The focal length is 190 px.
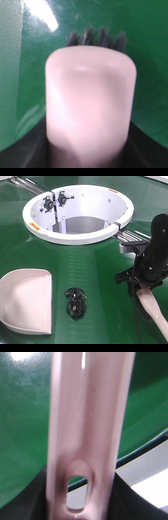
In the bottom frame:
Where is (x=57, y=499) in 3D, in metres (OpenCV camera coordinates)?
(-0.013, 0.032, 0.094)

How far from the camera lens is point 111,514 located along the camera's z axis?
3.63 inches

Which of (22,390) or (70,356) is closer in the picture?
(70,356)

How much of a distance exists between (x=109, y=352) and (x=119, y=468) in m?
0.18

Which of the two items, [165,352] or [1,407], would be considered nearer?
[165,352]

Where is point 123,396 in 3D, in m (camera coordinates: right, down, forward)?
(0.018, -0.018, 0.087)

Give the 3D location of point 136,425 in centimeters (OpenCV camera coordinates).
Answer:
(5.5, -1.1, 19.8)

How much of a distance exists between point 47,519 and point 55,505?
0.01 metres

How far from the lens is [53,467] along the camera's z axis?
10.1 cm

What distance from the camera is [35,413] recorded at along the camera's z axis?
0.653 feet

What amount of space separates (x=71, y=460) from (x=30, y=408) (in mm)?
122

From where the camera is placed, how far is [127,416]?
0.19 meters

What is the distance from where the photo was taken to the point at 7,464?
259 mm

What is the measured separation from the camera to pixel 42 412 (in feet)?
0.65

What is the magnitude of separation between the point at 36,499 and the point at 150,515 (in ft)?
0.14

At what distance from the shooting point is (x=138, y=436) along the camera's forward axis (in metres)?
0.21

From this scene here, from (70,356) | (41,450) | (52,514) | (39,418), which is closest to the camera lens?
(70,356)

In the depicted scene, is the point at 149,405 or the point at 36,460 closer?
the point at 149,405

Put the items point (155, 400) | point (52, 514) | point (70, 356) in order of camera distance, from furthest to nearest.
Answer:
1. point (155, 400)
2. point (52, 514)
3. point (70, 356)

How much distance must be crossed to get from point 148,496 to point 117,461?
51 millimetres

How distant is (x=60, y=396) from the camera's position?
0.08 meters

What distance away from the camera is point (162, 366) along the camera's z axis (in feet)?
0.51
